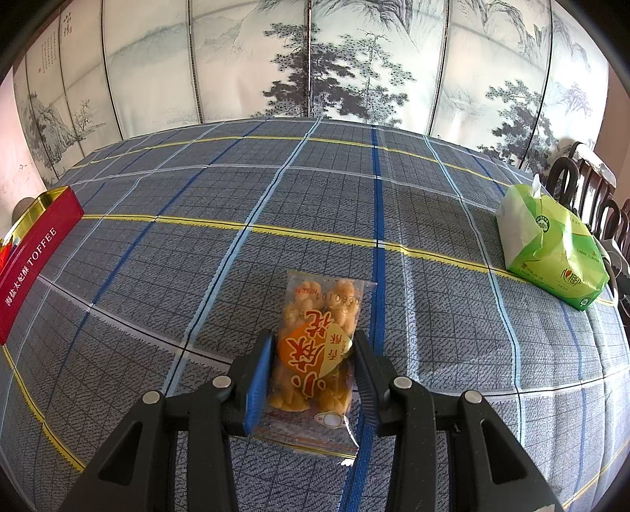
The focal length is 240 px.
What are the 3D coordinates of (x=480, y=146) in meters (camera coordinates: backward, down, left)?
(-0.744, -0.541, -0.734)

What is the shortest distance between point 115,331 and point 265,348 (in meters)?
0.119

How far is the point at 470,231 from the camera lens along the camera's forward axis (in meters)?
0.195

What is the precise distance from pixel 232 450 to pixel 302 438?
0.036m

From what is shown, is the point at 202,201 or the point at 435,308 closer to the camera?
the point at 435,308

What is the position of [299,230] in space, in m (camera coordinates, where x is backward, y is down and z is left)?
(-0.187, -0.033, 0.009)

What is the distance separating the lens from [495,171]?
0.317 metres

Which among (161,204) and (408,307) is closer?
(408,307)

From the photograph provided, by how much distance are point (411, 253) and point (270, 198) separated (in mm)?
133

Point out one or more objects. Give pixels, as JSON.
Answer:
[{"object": "green tissue pack", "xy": [551, 248]}, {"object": "painted folding screen", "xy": [315, 59]}]

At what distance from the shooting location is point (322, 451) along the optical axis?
8.6 centimetres

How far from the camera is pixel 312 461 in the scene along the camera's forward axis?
0.086 meters

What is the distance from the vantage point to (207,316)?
136 millimetres

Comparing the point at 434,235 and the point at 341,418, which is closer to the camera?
the point at 341,418

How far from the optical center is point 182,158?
0.976ft

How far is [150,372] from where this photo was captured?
11.0cm

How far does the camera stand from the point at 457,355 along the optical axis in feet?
0.387

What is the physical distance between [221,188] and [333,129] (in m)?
0.248
